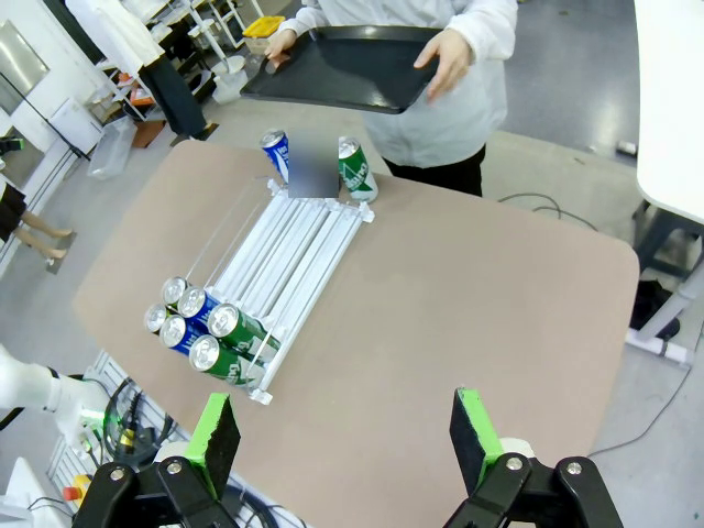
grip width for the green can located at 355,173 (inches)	1.9
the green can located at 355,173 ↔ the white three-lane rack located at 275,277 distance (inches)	9.2
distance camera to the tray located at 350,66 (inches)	26.5
